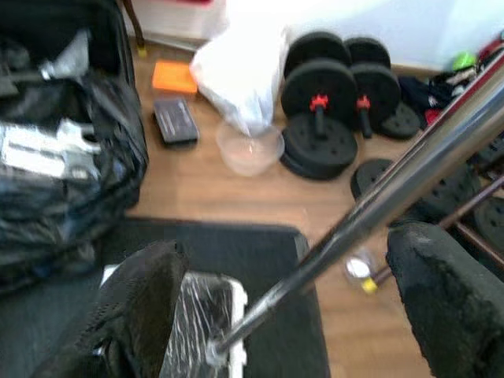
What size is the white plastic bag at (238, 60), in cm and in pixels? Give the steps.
Real size ≈ 24.5 cm
Edge pixels: (225, 119), (247, 25)
Size in the image = √((247 - 225)² + (119 - 25)²) = 97 px
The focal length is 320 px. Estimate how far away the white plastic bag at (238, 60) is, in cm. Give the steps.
Distance = focal length × real size / size in the image = 320 × 24.5 / 97 = 80.8 cm
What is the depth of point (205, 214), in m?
0.698
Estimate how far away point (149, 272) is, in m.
0.079
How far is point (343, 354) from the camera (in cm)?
57.4
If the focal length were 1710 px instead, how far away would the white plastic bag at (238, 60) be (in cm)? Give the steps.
Distance = focal length × real size / size in the image = 1710 × 24.5 / 97 = 431.9 cm
